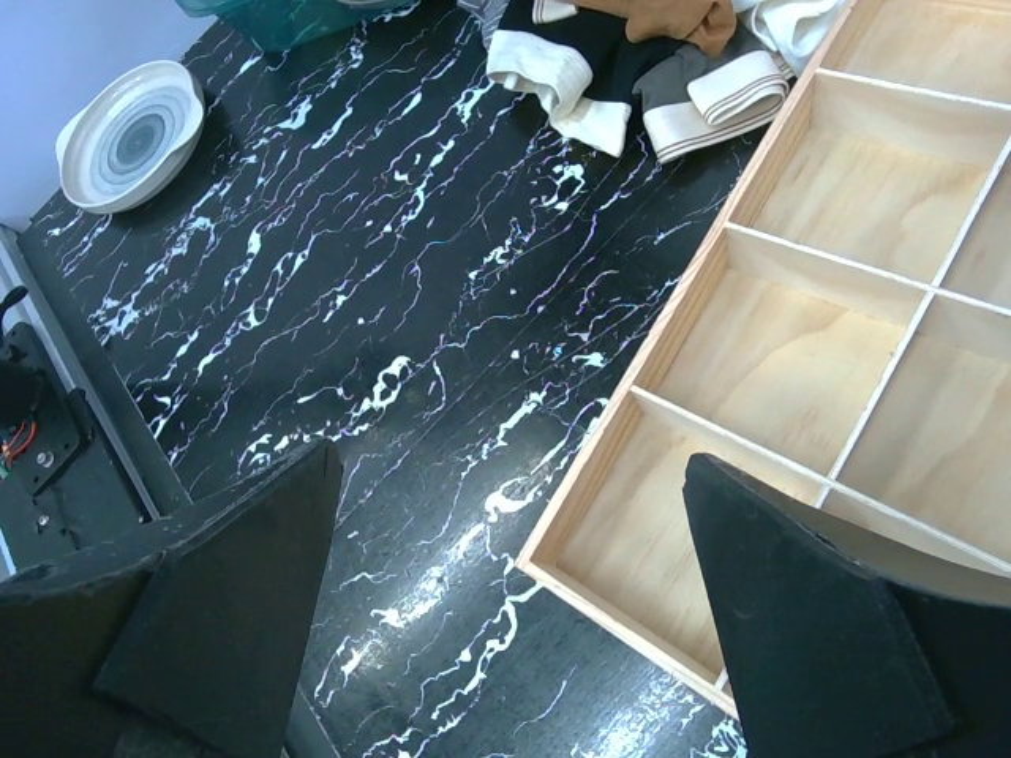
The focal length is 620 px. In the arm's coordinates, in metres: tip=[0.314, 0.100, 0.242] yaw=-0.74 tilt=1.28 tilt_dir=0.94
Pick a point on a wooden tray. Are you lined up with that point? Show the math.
Wooden tray: at (826, 351)
Where the gripper would land if it went straight down: (640, 564)
Offset right in the picture ≈ 0.115 m
Offset up in the picture ≈ 0.112 m
Picture right, in the arm's axes = (cos(yaw), sin(yaw)) = (cos(-0.74), sin(-0.74)) = (0.738, -0.674)
Picture up, in the arm's axes = (-sin(yaw), cos(yaw)) = (0.674, 0.738)
Move = offset right × picture right + offset up × picture up = 0.115 × (0.738, -0.674) + 0.112 × (0.674, 0.738) = (0.160, 0.005) m
Goal = tip + move = (0.314, 0.100) + (0.160, 0.005) = (0.474, 0.105) m
Distance to move = √(0.160² + 0.005²) = 0.160 m
Lined up (within 0.02 m)? 0.160 ≥ 0.02, so no
